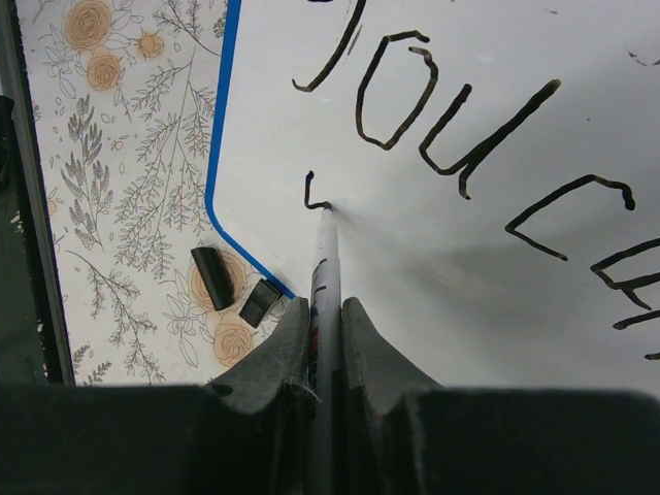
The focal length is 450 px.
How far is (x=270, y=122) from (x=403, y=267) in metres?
0.082

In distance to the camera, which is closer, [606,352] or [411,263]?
[606,352]

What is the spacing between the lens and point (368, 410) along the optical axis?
60mm

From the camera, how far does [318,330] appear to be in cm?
12.5

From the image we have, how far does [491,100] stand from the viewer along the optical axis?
127mm

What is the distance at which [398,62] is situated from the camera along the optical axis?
0.454 feet

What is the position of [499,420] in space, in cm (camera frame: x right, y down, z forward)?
(1.2, 1.2, 3.2)

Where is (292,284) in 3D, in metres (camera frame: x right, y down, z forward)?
(-0.020, 0.020, 0.242)

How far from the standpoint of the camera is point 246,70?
0.586 feet

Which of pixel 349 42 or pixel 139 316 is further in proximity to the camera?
pixel 139 316

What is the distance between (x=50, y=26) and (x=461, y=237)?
346 millimetres

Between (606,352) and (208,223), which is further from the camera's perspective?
(208,223)

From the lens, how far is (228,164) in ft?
0.722

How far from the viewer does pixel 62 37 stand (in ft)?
1.070

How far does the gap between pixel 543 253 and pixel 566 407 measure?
123 millimetres

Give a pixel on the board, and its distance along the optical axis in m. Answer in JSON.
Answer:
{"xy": [527, 341], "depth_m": 0.165}

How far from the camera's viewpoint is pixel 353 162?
0.172 m

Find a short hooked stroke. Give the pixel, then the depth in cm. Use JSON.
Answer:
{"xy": [307, 190], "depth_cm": 19.5}

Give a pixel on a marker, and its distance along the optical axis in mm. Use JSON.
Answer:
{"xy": [325, 259], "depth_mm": 157}

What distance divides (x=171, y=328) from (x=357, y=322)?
204 millimetres
